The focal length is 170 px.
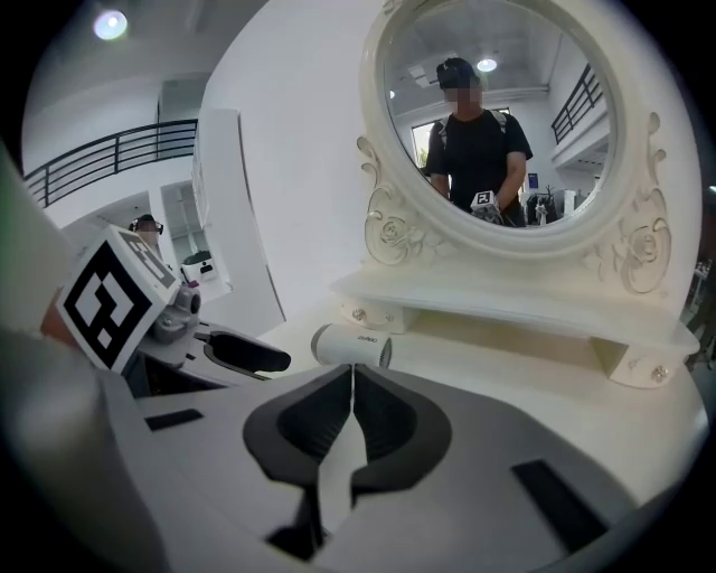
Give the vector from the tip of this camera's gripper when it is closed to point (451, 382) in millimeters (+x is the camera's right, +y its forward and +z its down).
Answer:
(144, 100, 93)

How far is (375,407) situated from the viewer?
0.079 metres

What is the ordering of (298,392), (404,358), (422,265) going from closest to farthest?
1. (298,392)
2. (404,358)
3. (422,265)

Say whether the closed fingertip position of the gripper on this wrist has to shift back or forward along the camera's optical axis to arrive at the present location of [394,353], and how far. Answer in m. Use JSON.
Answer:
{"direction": "forward", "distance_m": 0.176}

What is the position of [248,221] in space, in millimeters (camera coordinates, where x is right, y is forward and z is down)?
(-656, 886, -369)

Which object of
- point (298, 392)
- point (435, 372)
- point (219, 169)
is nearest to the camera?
point (298, 392)

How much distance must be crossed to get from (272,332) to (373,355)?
31.4 cm

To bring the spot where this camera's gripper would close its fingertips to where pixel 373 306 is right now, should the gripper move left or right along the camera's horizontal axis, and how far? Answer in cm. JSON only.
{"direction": "right", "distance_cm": 3.7}

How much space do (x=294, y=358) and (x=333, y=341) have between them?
135 millimetres

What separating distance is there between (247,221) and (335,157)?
2.564ft

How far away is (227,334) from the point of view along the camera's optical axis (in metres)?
0.143

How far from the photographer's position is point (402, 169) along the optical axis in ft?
0.965

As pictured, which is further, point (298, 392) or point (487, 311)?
point (487, 311)

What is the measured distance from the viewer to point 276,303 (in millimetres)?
1116

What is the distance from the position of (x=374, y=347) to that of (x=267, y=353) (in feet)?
0.428

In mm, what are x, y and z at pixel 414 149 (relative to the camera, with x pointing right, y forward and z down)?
(115, 278, -267)

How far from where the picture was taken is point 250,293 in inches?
37.89

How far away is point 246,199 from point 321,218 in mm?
713

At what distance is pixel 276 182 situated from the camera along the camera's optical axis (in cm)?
61.7

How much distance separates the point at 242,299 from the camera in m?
0.927

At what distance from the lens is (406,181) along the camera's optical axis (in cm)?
29.8

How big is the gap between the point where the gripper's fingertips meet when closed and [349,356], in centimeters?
12.3

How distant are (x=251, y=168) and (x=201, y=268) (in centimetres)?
171.0

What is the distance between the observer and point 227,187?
75.2cm

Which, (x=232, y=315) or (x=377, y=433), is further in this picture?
(x=232, y=315)

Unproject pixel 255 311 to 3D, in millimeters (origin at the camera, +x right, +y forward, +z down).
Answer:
(-672, 1007, 196)

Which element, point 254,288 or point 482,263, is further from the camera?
point 254,288
